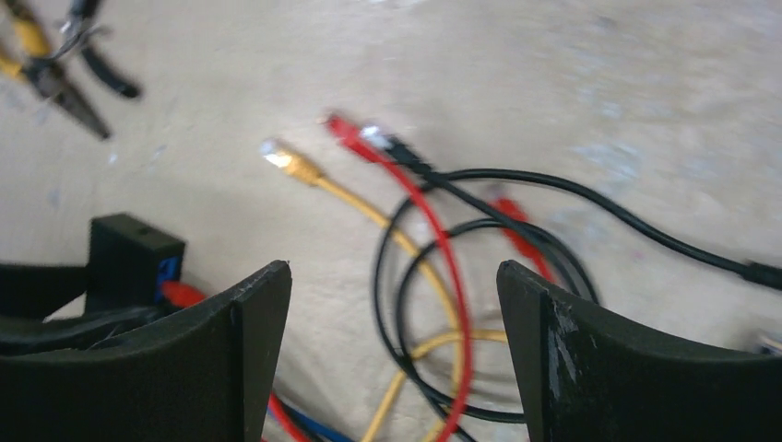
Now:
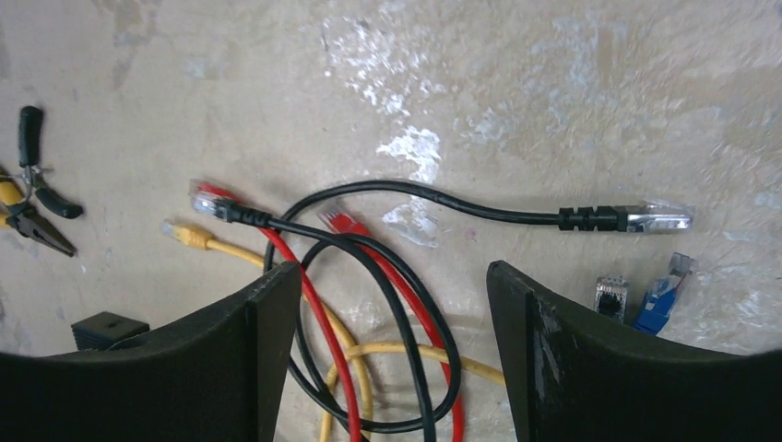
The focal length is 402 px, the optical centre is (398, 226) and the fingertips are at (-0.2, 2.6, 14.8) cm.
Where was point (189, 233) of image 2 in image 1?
[297, 162]
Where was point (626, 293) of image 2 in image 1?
out of view
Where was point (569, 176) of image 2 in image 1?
[761, 234]
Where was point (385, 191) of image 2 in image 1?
[564, 191]
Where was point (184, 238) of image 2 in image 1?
[290, 166]
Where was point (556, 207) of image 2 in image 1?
[741, 257]
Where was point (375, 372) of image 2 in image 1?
[472, 358]
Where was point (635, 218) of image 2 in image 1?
out of view
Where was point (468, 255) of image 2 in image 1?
[624, 275]
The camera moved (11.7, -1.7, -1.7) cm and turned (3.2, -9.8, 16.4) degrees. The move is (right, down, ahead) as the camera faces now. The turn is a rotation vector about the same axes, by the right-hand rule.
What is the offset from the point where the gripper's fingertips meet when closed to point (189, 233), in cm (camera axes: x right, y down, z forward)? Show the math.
In image 1: (297, 162)
Lens distortion: small
Without the rotation = (297, 162) rotated by (-3.2, 9.8, -16.4) degrees = (357, 207)
Disparity in x = 357 − 189 = 168 px
Pixels from centre = 357 − 398 = -41 px
Depth = (focal length × move right − pixels from centre × move ahead) ÷ disparity = (402 × 11.7 − (-41) × (-1.7)) ÷ 168 = (4703.4 − 69.7) ÷ 168 = 4633.7 ÷ 168 = 27.6 cm
Right of the camera ≈ -14.5 cm
Down from the camera ≈ 0.5 cm
From the fingertips = (right, down, depth) − fingertips = (-14.5, 0.5, 27.6) − (-0.2, 2.6, 14.8) = (-14.3, -2.1, 12.8) cm
Would closing now pinch that exact spot? no
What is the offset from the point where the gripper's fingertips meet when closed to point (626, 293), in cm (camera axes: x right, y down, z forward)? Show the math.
In image 1: out of view, so can't triangulate
Depth by eye ≈ 15.9 cm
Right of the camera = (x − centre x) × depth ÷ focal length = (626 − 398) × 15.9 ÷ 402 = 9.0 cm
Down from the camera = (y − centre y) × depth ÷ focal length = (293 − 226) × 15.9 ÷ 402 = 2.6 cm
From the fingertips = (right, down, depth) − fingertips = (9.0, 2.6, 15.9) − (-0.2, 2.6, 14.8) = (9.2, 0.0, 1.1) cm
Would closing now pinch that exact spot? no
